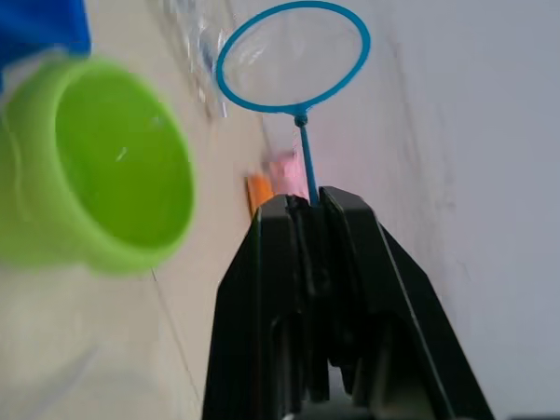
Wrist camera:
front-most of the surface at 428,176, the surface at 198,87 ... the surface at 198,87
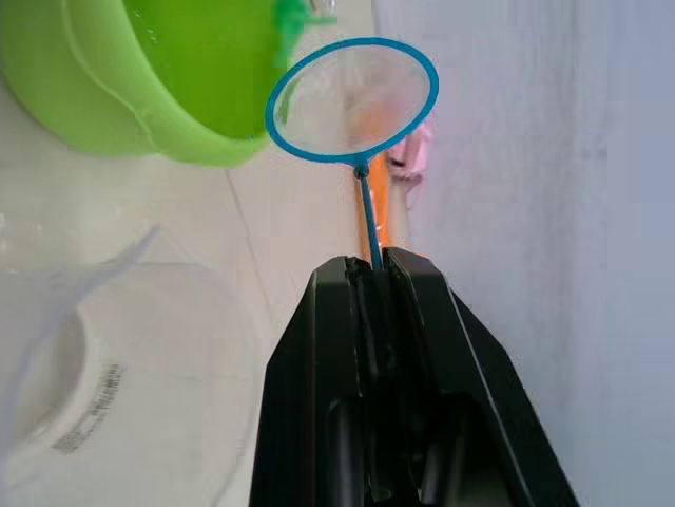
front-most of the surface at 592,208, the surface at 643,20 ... the surface at 643,20
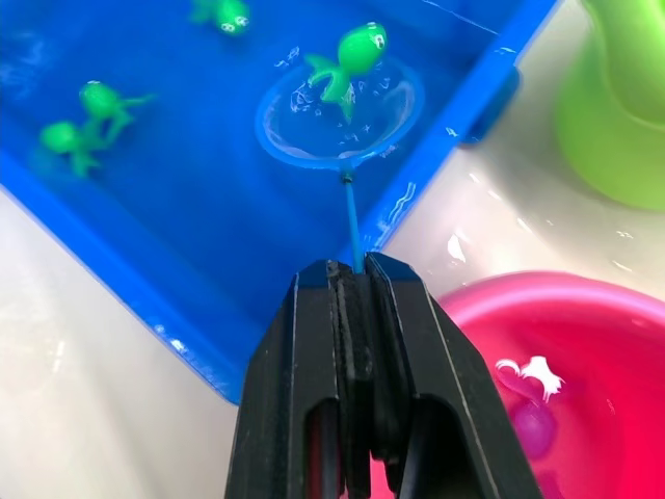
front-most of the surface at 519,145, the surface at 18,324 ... the surface at 519,145
